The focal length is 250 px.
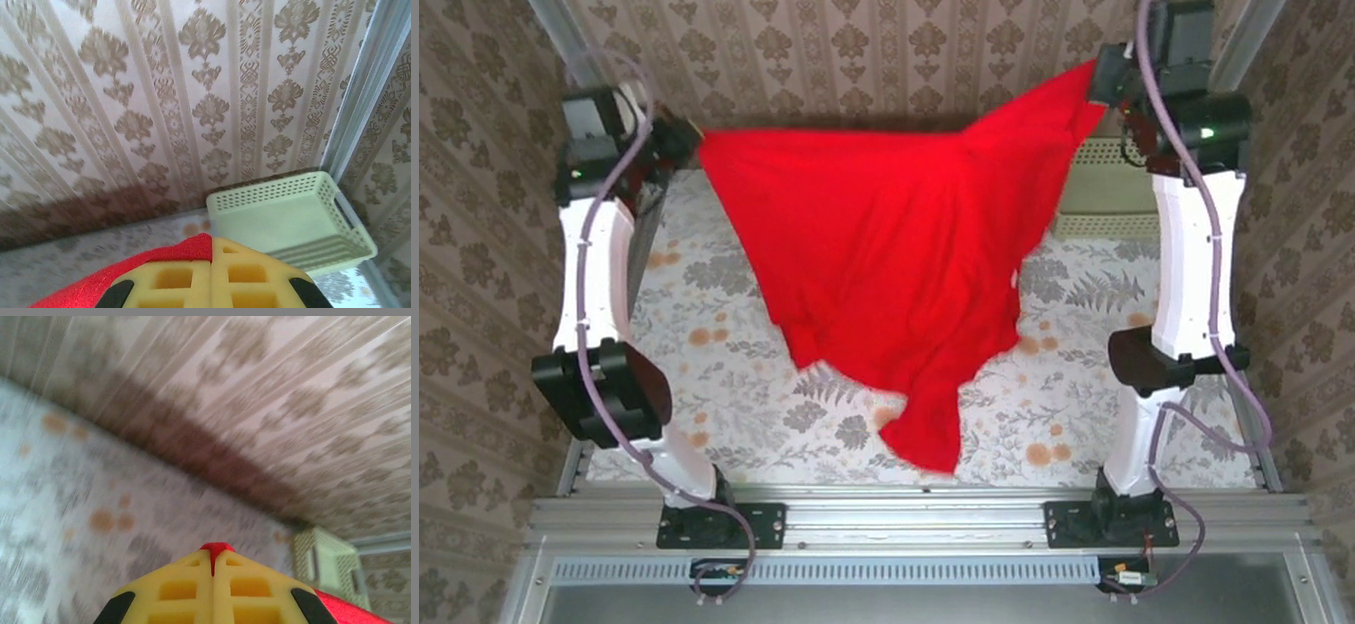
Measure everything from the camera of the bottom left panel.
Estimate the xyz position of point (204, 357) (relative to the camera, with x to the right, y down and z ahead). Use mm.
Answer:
(-5, -153, 338)

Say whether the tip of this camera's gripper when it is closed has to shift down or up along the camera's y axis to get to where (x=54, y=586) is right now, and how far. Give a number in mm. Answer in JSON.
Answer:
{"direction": "down", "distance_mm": 124}

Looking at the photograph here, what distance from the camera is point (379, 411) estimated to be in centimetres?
38.8

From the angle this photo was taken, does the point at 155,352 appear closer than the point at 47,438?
Yes

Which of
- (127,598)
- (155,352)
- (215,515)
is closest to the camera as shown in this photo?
(127,598)

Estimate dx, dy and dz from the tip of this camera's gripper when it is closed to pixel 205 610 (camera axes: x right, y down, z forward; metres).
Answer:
(-0.002, -0.003, -0.037)

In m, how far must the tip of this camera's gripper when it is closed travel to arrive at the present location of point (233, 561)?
0.015

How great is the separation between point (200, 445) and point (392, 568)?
779mm

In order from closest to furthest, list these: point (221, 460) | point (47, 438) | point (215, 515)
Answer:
point (47, 438) → point (221, 460) → point (215, 515)

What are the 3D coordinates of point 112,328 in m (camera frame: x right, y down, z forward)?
(-0.121, -0.180, 0.313)

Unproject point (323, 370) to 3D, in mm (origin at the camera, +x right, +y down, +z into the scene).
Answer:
(158, -136, 336)

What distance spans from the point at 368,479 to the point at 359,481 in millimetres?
18

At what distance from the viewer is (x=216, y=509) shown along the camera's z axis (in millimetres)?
597

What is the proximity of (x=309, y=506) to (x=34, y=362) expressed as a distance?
0.679 m

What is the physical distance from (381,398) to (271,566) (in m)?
0.472

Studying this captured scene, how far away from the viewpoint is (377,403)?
0.374 m

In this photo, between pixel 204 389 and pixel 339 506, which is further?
pixel 339 506

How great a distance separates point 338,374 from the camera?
340 millimetres

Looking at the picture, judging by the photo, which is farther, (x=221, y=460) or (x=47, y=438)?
(x=221, y=460)

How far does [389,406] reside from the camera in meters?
0.379

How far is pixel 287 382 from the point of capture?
35.9 centimetres

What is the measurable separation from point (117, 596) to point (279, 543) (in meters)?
0.720

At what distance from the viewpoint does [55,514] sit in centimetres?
36.7

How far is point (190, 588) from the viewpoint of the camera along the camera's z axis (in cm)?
7.1

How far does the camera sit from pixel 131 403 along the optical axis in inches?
16.52

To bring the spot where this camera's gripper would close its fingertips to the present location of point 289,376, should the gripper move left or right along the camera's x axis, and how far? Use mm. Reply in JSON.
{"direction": "right", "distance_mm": 113}

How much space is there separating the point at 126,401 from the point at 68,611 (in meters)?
0.323
